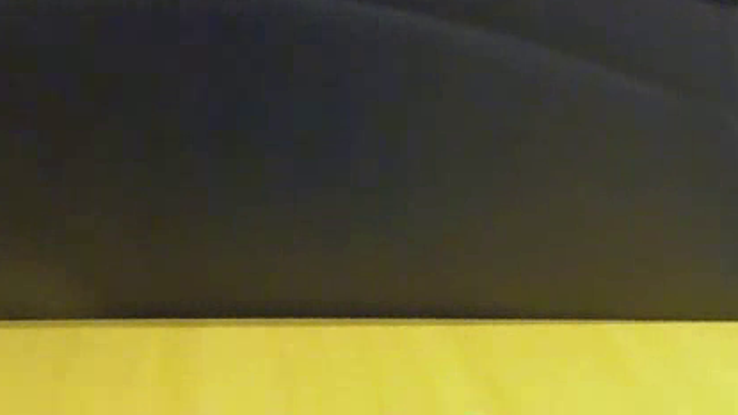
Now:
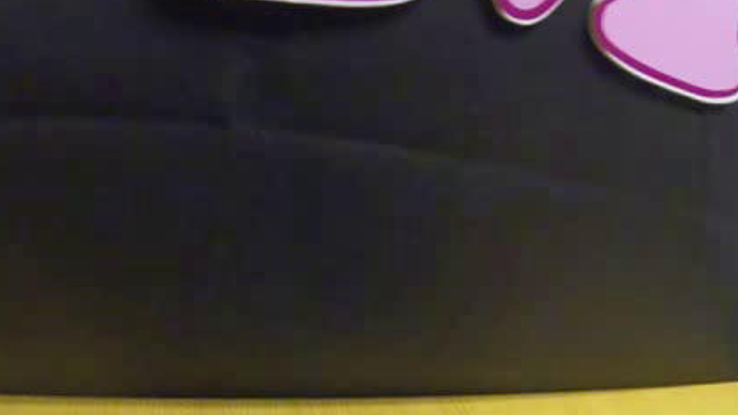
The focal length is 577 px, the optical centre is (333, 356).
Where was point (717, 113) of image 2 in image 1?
[736, 8]
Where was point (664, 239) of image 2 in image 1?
[686, 141]
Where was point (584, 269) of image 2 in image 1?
[598, 168]
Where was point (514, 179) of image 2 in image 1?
[513, 53]
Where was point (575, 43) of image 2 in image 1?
out of view
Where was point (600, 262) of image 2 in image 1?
[616, 161]
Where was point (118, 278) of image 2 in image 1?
[64, 170]
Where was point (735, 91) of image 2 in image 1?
out of view
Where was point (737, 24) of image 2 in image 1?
out of view
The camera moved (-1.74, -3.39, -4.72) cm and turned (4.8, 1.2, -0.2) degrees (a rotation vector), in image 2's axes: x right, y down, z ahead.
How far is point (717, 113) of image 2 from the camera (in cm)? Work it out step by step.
In image 1: (736, 8)
Lens distortion: too large to triangulate
Estimated depth ≈ 27.5 cm
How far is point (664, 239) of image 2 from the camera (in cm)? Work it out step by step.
In image 1: (686, 141)
Lens distortion: too large to triangulate
Estimated depth ≈ 35.0 cm
